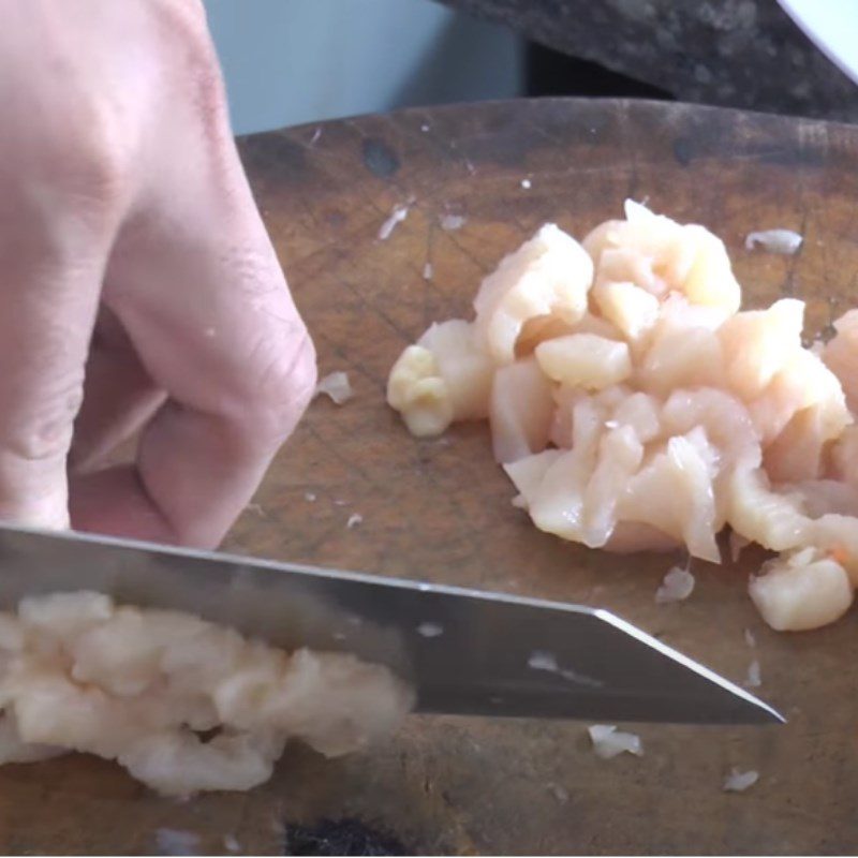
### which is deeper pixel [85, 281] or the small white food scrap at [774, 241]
small white food scrap at [774, 241]

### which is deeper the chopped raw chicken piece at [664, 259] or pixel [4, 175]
chopped raw chicken piece at [664, 259]

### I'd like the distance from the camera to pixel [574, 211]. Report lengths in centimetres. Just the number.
41.7

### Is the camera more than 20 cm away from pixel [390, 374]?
Yes.

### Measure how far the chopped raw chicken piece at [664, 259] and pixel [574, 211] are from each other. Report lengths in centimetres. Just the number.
2.9

